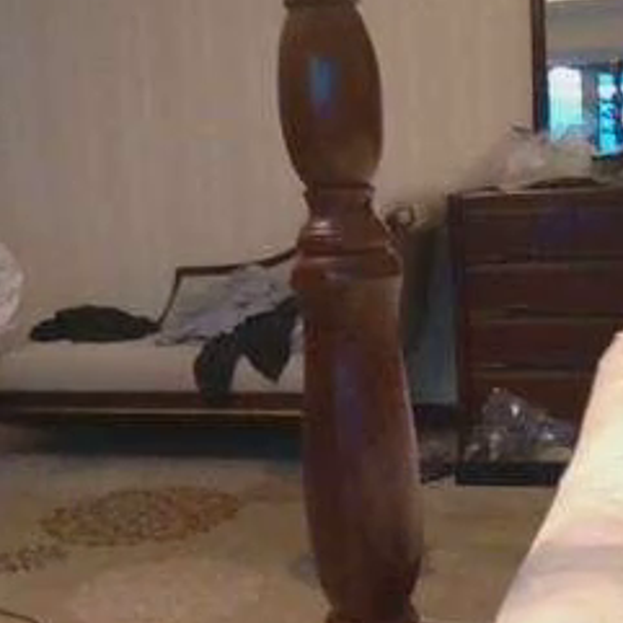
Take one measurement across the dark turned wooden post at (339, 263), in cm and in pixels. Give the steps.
True span ≈ 8.1 cm
Opposite edges: (295, 267), (395, 259)
Span in pixels = √((395 − 295)² + (267 − 259)²) = 100 px
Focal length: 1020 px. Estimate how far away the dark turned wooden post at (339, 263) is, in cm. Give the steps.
Depth = focal length × true span / span in pixels = 1020 × 8.1 / 100 = 82.6 cm
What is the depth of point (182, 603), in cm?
233.8
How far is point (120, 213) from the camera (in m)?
4.139
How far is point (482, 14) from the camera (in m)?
3.627
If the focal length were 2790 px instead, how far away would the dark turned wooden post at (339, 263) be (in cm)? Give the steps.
Depth = focal length × true span / span in pixels = 2790 × 8.1 / 100 = 226.0 cm
